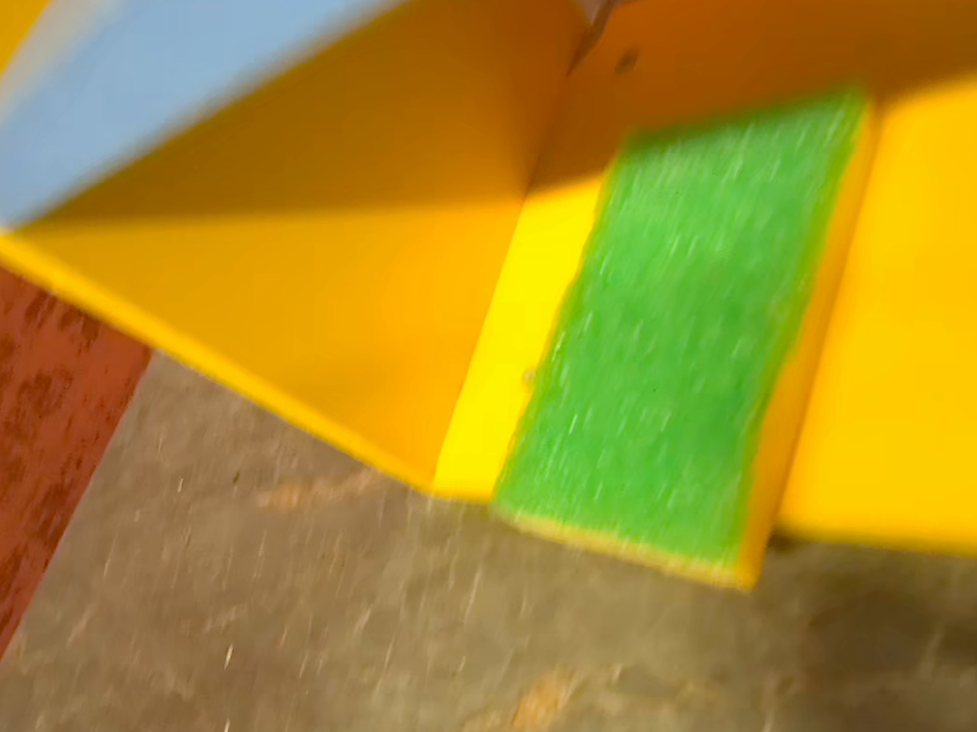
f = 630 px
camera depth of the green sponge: 14.7 cm
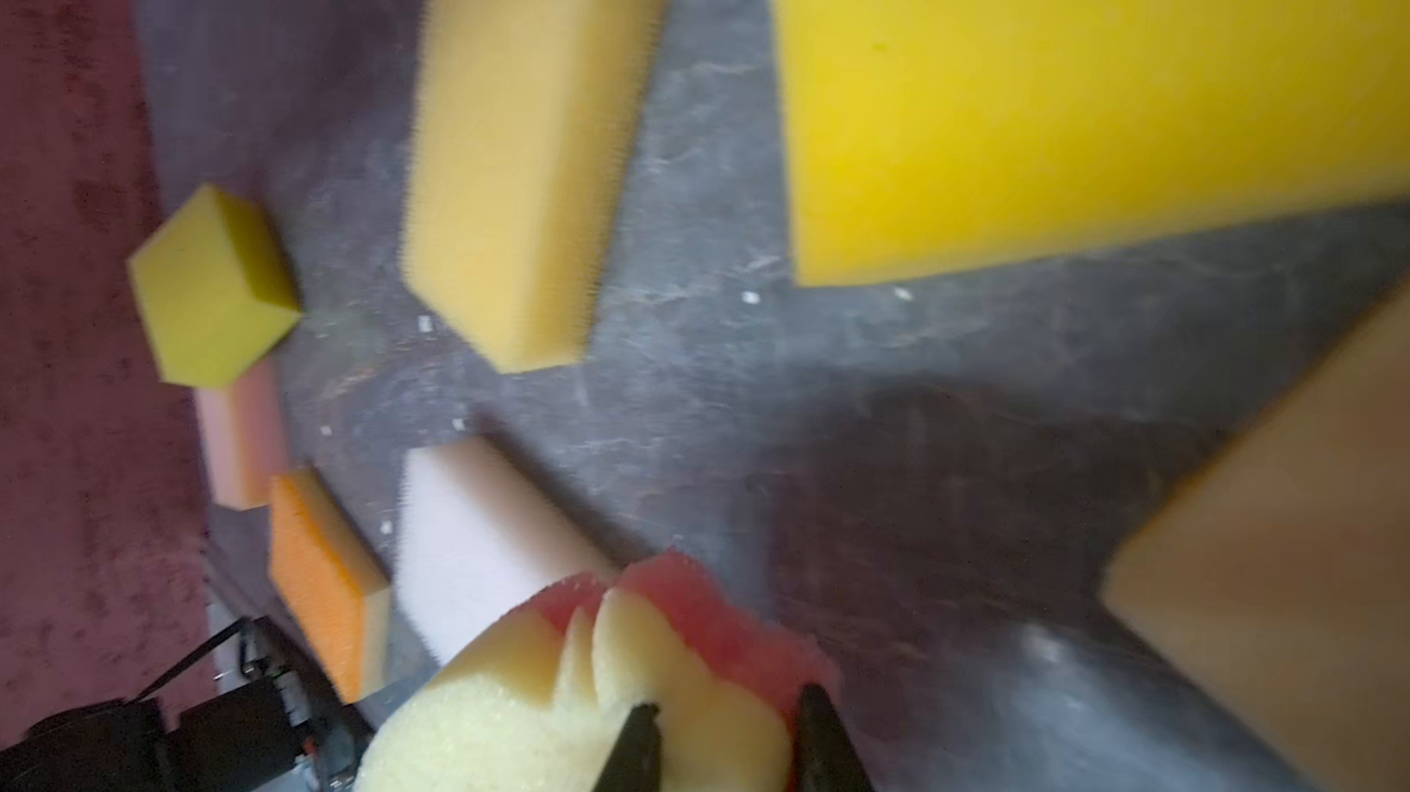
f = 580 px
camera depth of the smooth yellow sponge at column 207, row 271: 31.6 cm
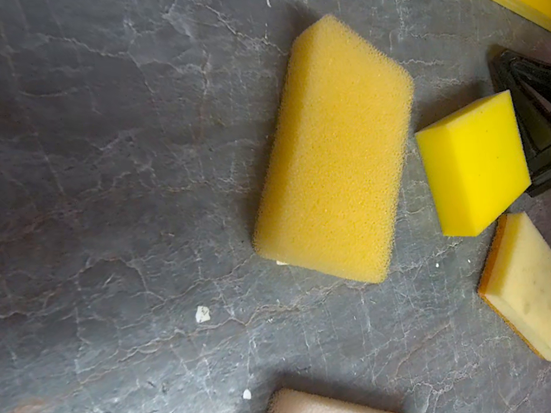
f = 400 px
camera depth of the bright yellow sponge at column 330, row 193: 18.9 cm
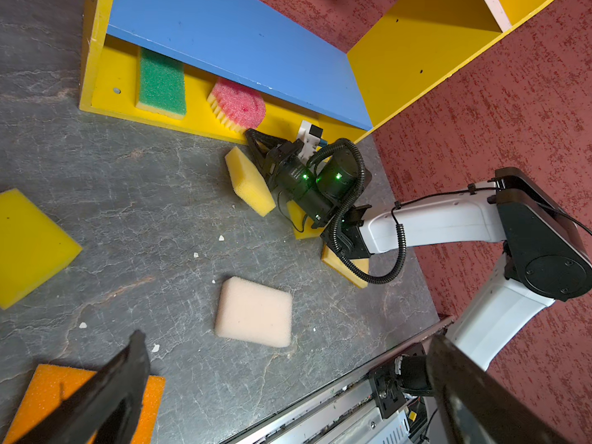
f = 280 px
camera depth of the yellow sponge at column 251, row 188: 42.0 cm
